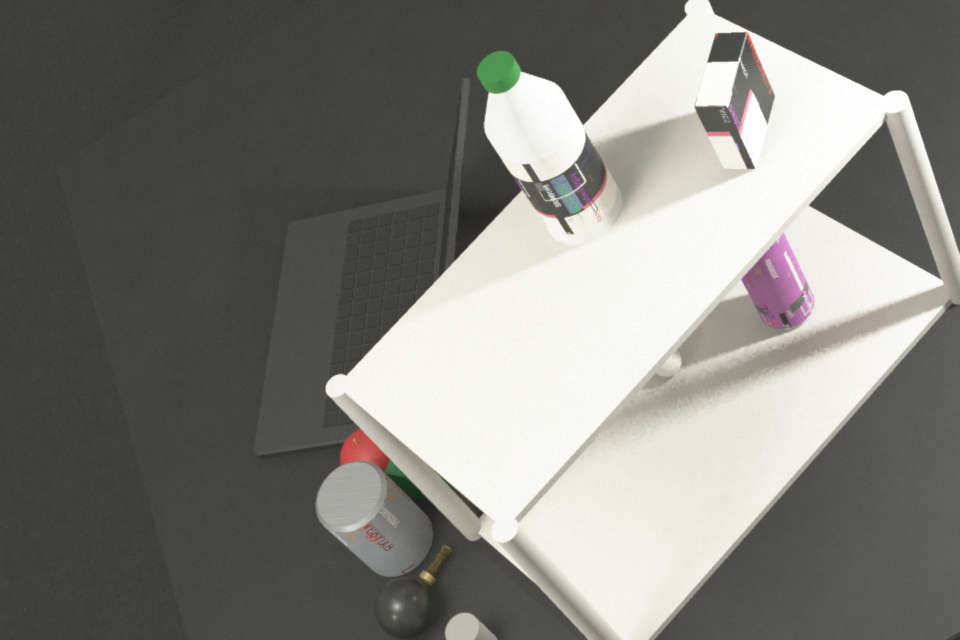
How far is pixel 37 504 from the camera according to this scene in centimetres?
304.4

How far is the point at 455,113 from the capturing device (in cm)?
191.2

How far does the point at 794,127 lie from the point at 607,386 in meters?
0.26

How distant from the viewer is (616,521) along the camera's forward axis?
1.53m

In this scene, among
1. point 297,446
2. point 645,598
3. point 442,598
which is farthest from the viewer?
point 297,446

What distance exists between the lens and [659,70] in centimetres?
142.5

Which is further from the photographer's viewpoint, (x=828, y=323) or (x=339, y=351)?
(x=339, y=351)

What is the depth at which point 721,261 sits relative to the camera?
129.4cm

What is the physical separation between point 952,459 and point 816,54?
1.639 ft

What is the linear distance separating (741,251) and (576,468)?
0.37 meters

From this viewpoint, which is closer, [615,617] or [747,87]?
[747,87]

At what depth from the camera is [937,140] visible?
63.93 inches

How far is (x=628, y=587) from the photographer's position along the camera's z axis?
4.904 feet

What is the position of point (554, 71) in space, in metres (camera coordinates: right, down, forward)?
(0.084, -0.279, 1.883)

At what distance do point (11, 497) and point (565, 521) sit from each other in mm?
1796

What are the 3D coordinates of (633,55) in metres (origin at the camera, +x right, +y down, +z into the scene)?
(0.169, -0.292, 1.847)

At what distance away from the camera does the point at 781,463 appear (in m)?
1.50
